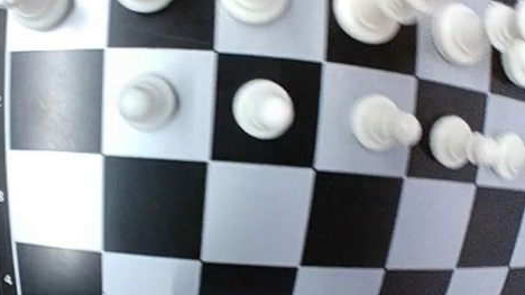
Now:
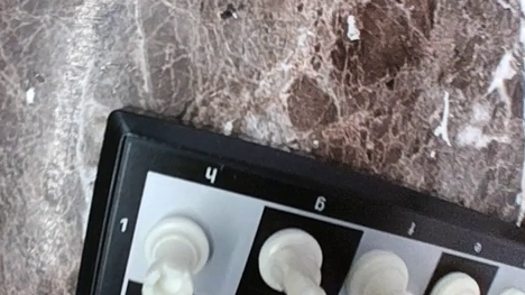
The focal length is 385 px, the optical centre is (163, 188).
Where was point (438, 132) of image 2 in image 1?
out of view
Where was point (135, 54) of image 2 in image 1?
out of view
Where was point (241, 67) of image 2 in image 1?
out of view
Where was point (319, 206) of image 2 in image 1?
out of view
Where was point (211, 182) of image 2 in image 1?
out of view
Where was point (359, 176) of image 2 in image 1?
out of view
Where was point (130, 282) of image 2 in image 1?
[11, 54]
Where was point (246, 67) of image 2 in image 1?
out of view
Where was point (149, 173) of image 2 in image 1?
out of view
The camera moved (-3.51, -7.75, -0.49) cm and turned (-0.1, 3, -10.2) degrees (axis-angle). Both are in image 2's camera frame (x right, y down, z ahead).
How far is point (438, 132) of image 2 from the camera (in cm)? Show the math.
In image 1: out of view, so can't triangulate
Depth ≈ 10.7 cm
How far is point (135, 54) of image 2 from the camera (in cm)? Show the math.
In image 1: out of view, so can't triangulate
Depth ≈ 11.1 cm
